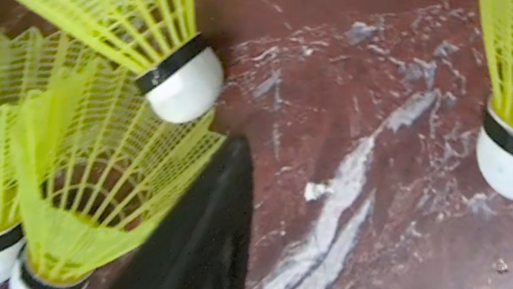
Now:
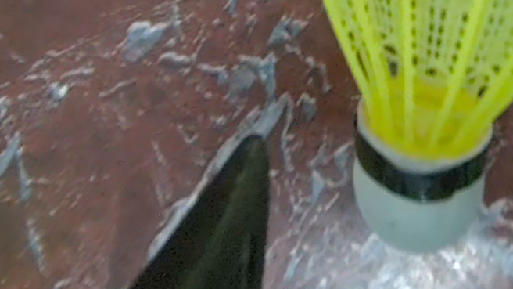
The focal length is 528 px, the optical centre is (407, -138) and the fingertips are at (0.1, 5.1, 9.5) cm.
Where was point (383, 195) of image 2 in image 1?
[497, 151]
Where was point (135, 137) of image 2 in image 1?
[345, 91]
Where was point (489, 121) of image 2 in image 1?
out of view
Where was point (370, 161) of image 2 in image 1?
[492, 130]
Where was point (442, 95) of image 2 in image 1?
out of view
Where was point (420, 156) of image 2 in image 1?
out of view
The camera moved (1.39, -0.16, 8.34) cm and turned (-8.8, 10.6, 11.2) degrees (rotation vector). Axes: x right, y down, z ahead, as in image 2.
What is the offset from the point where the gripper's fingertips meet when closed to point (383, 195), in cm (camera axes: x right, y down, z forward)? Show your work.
In image 1: (497, 151)
Lens distortion: small
Corrected for the turn = (497, 151) rotated by (8.8, -10.6, -11.2) degrees = (438, 37)
Disparity in y = 37 - 195 = -158 px
Pixels from centre = 37 - (-138) = 175 px
Depth = (focal length * move down - pixels from centre * move ahead) / disparity = (528 * (-0.16) - 175 * 8.34) / (-158) = (-84.48 - 1459.5) / (-158) = -1543.98 / (-158) = 9.8 cm
Right of the camera ~ -0.4 cm
Down from the camera ~ 5.7 cm
Offset = (right, down, depth) - fingertips = (-0.4, 5.7, 9.8) - (0.1, 5.1, 9.5) = (-0.5, 0.6, 0.3) cm
Between the fingers? yes
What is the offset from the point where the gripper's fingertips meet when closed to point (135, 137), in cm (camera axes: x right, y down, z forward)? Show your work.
In image 1: (345, 91)
Lens distortion: small
Corrected for the turn = (345, 91) rotated by (8.8, -10.6, -11.2) degrees = (287, 22)
Disparity in x = 287 - 135 = 152 px
Pixels from centre = 287 - 407 = -120 px
Depth = (focal length * move right - pixels from centre * move ahead) / disparity = (528 * 1.39 - (-120) * 8.34) / 152 = (733.92 - (-1000.8)) / 152 = 1734.72 / 152 = 11.4 cm
Right of the camera ~ -5.9 cm
Down from the camera ~ 5.5 cm
Offset = (right, down, depth) - fingertips = (-5.9, 5.5, 11.4) - (0.1, 5.1, 9.5) = (-6.0, 0.4, 1.9) cm
Between the fingers? no
